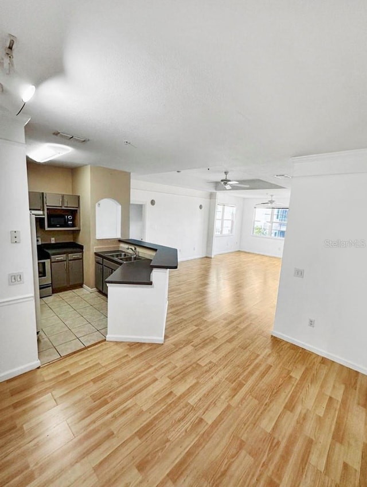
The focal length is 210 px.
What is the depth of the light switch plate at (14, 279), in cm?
218.8
